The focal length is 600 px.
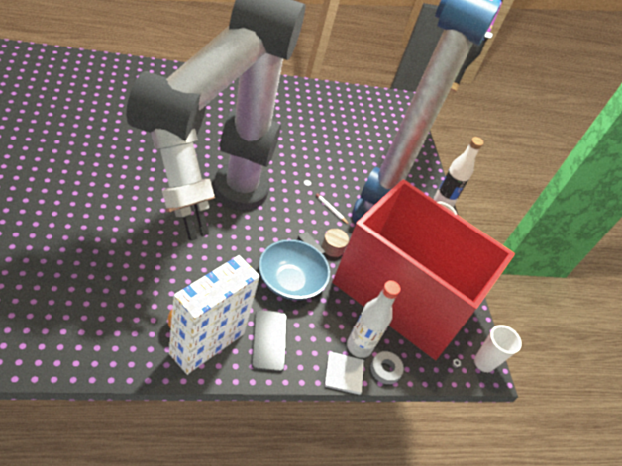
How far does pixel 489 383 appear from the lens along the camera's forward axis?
1345 mm

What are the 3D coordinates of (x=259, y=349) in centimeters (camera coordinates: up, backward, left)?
(-24.8, -126.3, 10.8)

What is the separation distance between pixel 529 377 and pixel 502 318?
0.950 feet

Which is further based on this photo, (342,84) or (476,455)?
(476,455)

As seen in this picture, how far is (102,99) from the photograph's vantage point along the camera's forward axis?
1666 millimetres

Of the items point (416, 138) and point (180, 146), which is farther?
point (416, 138)

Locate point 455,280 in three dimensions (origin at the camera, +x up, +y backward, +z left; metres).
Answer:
(-0.116, -1.450, -0.351)

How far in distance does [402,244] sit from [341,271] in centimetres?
20.1

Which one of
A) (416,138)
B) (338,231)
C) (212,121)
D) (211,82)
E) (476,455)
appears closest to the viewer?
(211,82)

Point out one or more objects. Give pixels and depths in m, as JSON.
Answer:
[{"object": "box", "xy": [211, 314], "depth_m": 1.083}, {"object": "phone", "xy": [268, 341], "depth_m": 1.280}, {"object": "bottle", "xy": [372, 322], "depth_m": 1.210}, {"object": "tile", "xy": [344, 373], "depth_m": 1.269}]

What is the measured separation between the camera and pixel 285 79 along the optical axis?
1913 millimetres

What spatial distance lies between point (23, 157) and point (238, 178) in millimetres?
532

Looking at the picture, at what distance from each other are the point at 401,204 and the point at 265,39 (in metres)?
0.53

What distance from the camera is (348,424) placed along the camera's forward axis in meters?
2.19

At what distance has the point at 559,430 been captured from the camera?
7.767 ft

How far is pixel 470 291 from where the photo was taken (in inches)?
56.61

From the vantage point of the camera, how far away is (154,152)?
1.58 meters

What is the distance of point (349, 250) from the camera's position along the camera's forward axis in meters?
1.33
